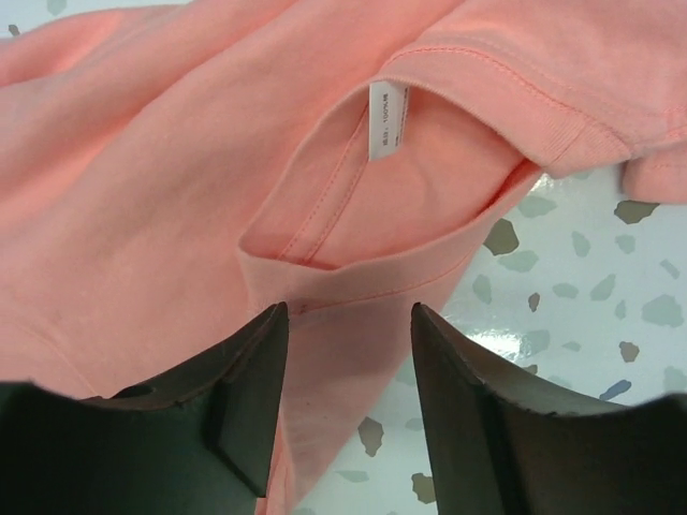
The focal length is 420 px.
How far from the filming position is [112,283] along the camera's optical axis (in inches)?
6.60

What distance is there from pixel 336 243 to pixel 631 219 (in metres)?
0.130

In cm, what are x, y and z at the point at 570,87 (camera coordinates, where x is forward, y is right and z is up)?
(13.7, 7.1, 5.8)

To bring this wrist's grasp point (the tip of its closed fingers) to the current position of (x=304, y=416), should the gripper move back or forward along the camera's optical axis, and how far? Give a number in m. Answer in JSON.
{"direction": "forward", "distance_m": 0.030}

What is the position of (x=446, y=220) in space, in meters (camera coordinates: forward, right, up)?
(0.164, 0.036, 0.017)

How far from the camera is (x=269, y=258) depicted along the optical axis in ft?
0.527

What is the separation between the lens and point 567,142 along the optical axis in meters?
0.133

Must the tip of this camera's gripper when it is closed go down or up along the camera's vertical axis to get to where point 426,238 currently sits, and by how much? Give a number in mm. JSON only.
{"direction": "up", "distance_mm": 28}

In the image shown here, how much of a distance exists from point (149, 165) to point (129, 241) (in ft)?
0.105

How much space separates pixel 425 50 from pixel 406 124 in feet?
0.085

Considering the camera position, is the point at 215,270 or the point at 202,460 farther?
the point at 215,270

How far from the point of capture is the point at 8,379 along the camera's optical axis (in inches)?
7.04

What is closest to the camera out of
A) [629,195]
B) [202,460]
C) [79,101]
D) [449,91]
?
[202,460]

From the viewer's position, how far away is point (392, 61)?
0.460 ft

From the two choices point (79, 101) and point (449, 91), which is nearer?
point (449, 91)

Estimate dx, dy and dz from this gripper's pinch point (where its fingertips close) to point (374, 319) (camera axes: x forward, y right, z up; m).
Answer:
(0.021, 0.010, -0.004)

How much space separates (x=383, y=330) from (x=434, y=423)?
63mm

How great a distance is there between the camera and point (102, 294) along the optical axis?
0.553 feet

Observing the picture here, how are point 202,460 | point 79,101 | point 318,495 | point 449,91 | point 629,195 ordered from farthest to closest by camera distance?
point 318,495 → point 629,195 → point 79,101 → point 449,91 → point 202,460

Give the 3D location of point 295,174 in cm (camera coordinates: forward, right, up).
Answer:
(15.5, -2.1, 3.3)

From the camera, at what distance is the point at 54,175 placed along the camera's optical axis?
162 mm

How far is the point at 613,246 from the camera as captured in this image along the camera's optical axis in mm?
184

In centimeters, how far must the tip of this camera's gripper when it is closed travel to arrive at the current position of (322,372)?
3.9

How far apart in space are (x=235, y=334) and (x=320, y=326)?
2.41 inches

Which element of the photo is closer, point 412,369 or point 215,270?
point 215,270

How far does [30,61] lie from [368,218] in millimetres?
146

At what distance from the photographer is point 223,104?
14.8cm
